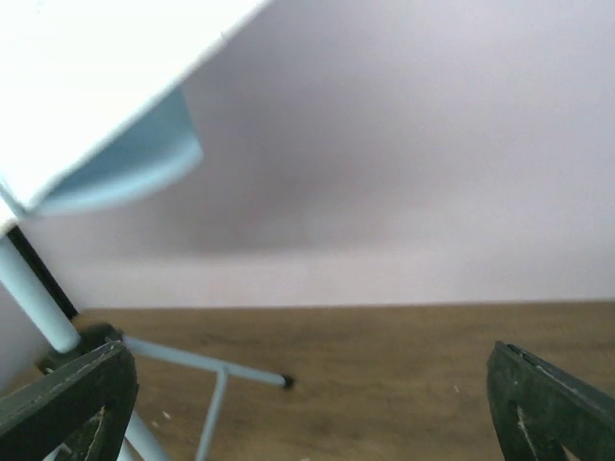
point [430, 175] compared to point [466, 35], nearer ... point [466, 35]
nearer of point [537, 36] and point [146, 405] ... point [537, 36]
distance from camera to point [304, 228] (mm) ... 624
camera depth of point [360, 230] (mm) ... 601
